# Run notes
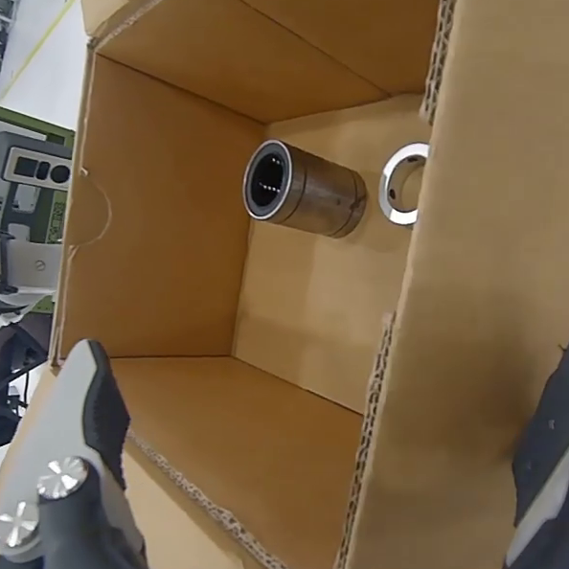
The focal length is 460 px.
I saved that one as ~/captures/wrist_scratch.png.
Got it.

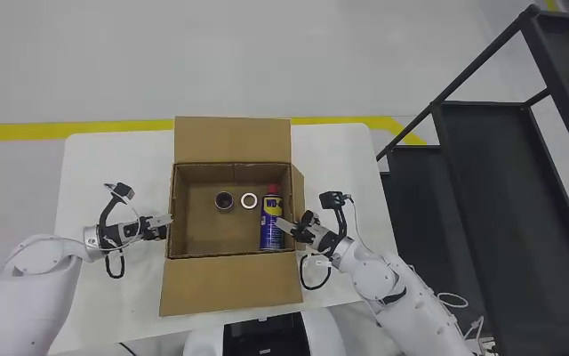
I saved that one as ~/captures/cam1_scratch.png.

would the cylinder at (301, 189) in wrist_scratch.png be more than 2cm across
Yes

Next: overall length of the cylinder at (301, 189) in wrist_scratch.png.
8.4cm.

